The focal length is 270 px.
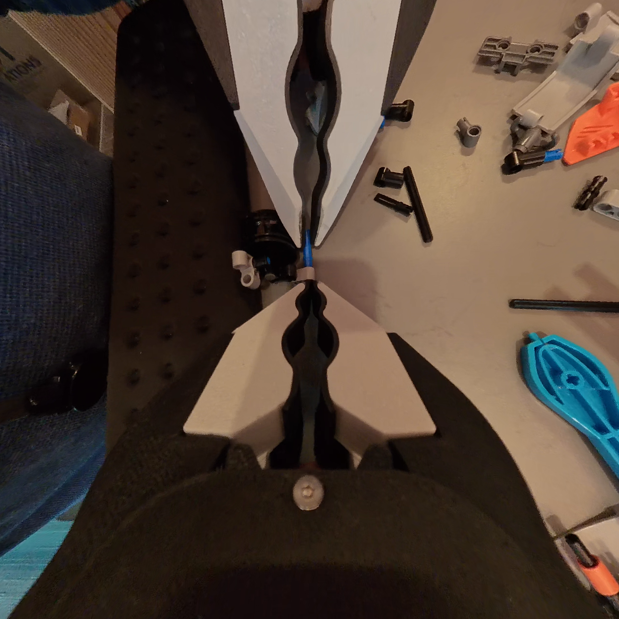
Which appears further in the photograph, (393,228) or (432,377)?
(393,228)

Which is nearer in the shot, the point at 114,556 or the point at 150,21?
the point at 114,556

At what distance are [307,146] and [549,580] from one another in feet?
0.671

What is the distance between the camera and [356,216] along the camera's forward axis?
0.516 feet

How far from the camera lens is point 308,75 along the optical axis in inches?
7.28

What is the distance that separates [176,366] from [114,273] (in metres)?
0.078

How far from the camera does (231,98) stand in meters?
0.101

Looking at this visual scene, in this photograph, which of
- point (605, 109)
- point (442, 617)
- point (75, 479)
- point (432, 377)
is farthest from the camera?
point (75, 479)

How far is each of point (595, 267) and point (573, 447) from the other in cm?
8.1

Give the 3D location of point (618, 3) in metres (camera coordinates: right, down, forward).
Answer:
(0.167, -0.166, 0.141)

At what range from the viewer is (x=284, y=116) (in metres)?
0.106

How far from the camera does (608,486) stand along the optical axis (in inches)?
4.20

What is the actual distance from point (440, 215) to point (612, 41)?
100 millimetres

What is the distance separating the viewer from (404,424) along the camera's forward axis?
0.065 meters

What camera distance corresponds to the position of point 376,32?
0.314 feet

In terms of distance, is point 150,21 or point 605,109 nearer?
point 605,109

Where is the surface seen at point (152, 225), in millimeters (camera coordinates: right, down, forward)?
(-99, -54, 169)

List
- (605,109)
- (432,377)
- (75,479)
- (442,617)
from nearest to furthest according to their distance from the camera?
(442,617)
(432,377)
(605,109)
(75,479)

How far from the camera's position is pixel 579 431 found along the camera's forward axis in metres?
0.112

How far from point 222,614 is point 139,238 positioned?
185 mm

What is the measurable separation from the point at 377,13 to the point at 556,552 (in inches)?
6.12

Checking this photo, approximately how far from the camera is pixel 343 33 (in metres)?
0.095

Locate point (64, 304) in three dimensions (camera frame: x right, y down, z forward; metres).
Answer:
(-0.132, -0.003, 0.145)
